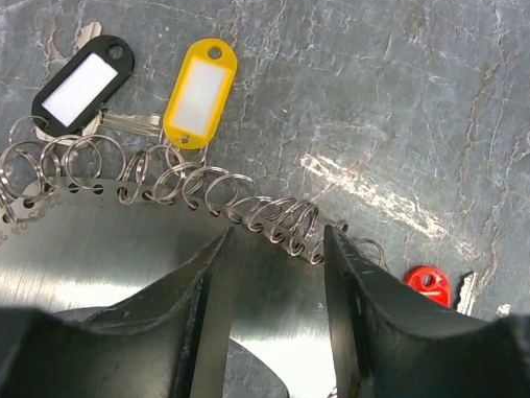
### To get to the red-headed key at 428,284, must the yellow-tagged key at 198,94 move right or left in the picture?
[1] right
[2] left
1

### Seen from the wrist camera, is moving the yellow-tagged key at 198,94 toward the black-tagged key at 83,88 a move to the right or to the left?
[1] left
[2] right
1

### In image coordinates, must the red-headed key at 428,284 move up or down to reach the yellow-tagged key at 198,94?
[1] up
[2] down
1

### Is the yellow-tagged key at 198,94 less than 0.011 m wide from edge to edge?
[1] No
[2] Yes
1

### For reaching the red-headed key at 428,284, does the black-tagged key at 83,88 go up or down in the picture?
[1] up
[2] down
2

